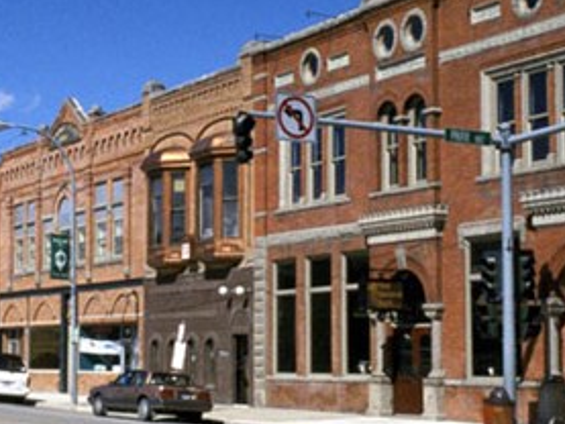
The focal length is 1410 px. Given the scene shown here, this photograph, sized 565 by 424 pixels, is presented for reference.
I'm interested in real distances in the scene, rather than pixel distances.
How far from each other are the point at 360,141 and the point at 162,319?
1229cm

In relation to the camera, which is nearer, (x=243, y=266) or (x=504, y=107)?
(x=504, y=107)

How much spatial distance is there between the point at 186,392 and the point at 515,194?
31.0 ft

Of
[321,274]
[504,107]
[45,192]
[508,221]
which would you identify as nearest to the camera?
[508,221]

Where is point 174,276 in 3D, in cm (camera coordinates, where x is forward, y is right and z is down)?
(4530, -347, 206)

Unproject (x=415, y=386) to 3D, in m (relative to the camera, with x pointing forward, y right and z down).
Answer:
(34.98, 3.23, 4.26)

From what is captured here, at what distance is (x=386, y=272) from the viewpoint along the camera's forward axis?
34.8 meters

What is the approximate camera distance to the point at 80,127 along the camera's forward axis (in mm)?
52906

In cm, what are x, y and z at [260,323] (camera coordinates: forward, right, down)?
(4037, -64, 316)

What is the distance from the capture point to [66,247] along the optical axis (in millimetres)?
48815

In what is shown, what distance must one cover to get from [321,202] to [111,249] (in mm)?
14225

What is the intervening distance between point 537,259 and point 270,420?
8.19 metres

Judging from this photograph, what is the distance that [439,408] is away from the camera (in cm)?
3310

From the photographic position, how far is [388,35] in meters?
35.9

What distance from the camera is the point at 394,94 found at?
35477 mm

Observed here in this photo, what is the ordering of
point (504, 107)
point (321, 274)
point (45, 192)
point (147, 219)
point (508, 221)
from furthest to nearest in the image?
point (45, 192) > point (147, 219) > point (321, 274) > point (504, 107) > point (508, 221)

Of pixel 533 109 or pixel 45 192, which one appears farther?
pixel 45 192

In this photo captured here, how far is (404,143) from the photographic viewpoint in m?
35.0

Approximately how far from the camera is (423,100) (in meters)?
34.6

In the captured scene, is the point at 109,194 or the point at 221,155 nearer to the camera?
the point at 221,155

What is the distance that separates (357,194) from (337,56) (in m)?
3.96

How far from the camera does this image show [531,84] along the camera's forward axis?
31.5 m

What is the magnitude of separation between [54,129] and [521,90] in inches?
1091
